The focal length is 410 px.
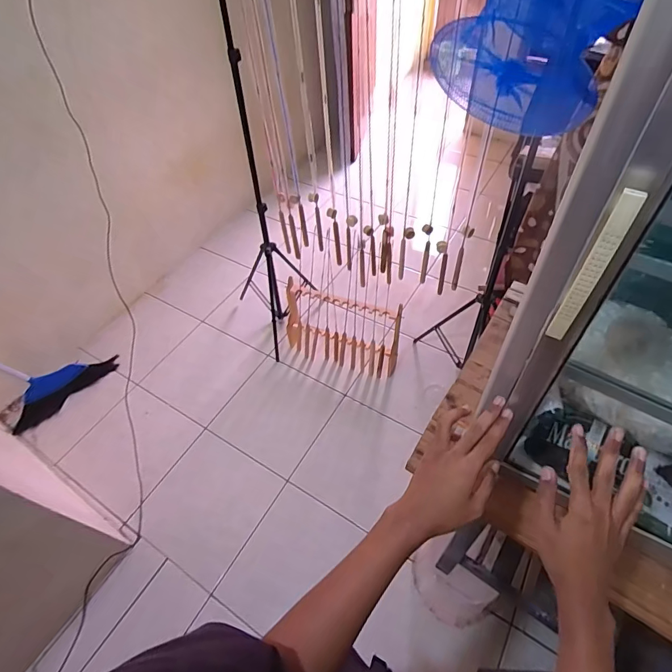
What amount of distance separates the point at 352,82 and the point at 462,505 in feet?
3.093

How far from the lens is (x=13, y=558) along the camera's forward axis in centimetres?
108.6

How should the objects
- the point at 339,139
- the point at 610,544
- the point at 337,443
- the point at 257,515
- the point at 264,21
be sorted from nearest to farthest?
the point at 610,544, the point at 264,21, the point at 339,139, the point at 257,515, the point at 337,443

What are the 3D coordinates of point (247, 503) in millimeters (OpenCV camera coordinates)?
(-302, 575, 1439)

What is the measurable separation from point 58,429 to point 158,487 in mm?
506

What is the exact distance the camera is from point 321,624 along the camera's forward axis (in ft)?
1.322

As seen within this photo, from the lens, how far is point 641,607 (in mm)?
527

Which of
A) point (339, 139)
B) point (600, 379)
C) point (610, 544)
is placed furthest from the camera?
point (339, 139)

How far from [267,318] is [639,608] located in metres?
1.613

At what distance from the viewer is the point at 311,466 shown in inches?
59.59

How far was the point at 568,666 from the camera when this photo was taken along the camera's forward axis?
0.379m

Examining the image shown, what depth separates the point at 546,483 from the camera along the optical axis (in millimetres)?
453

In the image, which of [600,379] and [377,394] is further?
[377,394]

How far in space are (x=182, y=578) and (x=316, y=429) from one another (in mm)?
626

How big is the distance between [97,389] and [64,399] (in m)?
0.117

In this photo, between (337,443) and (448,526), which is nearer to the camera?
(448,526)

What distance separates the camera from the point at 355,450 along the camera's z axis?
1564 mm

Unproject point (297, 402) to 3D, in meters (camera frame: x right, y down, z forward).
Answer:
(-0.153, 0.265, 1.669)

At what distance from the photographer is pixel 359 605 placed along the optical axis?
1.357 feet

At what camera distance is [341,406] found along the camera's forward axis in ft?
5.358

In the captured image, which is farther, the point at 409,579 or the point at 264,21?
the point at 409,579

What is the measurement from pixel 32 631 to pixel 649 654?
4.933ft

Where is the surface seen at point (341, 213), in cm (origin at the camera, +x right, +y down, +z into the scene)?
(2.0, -38.6, 128.3)
